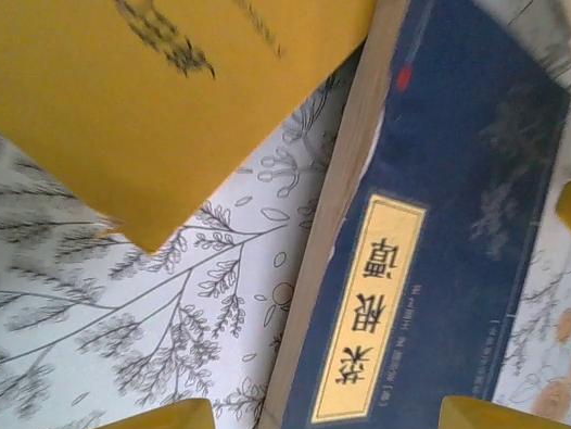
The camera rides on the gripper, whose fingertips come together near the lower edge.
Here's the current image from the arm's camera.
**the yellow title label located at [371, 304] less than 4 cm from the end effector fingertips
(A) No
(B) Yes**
A

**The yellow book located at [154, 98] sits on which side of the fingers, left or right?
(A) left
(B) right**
A

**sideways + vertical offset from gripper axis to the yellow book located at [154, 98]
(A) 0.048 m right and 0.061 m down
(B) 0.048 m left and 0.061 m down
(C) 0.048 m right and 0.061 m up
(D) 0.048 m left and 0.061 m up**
D

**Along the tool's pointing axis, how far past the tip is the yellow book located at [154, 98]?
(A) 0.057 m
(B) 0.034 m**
A

